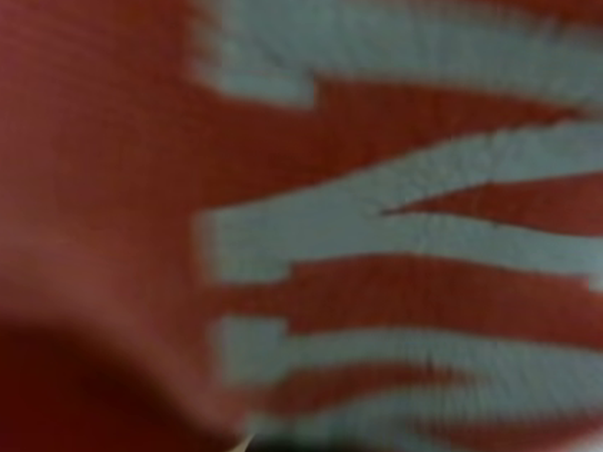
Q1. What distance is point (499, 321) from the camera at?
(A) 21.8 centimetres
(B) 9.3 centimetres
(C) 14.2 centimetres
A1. B

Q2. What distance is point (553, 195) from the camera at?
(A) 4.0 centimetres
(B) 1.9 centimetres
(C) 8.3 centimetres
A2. C

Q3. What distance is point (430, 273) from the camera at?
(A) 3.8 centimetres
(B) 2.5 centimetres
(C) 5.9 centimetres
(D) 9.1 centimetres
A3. D

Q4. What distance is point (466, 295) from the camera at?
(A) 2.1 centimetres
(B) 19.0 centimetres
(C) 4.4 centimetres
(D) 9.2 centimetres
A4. D

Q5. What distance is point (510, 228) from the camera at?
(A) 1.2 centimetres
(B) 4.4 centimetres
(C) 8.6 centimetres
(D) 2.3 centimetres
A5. C

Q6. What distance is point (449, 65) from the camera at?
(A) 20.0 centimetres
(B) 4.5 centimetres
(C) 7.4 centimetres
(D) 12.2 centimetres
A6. C

